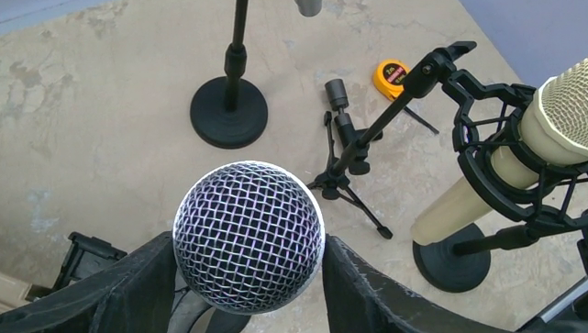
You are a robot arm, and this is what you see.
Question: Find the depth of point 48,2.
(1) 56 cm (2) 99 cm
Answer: 1

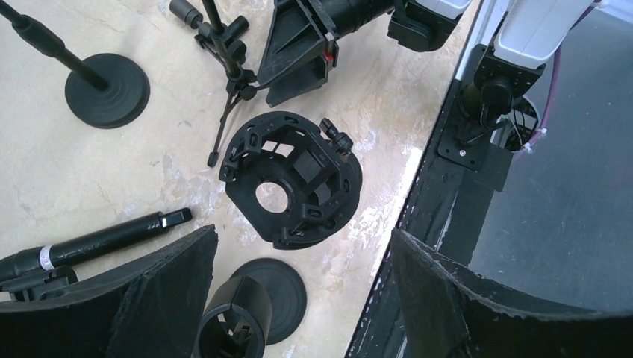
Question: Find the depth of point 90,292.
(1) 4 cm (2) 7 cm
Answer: 2

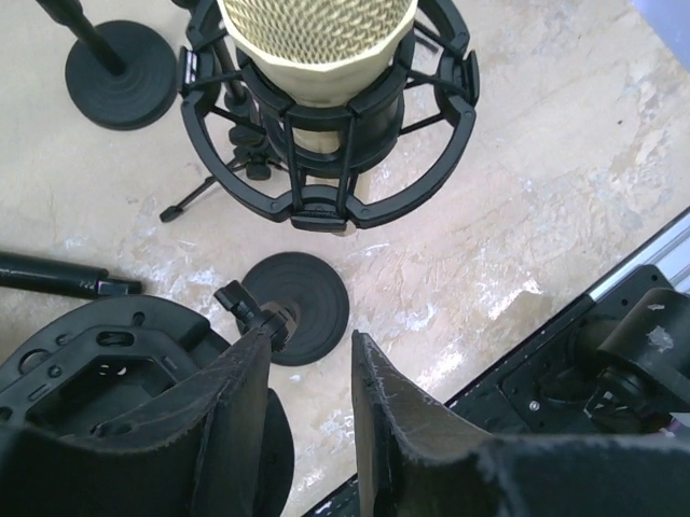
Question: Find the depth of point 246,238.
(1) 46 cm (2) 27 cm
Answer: 1

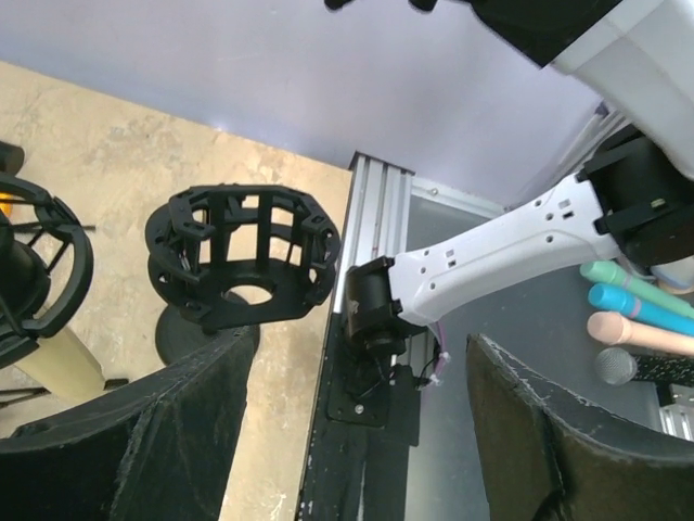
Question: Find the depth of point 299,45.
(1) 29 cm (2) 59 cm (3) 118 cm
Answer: 2

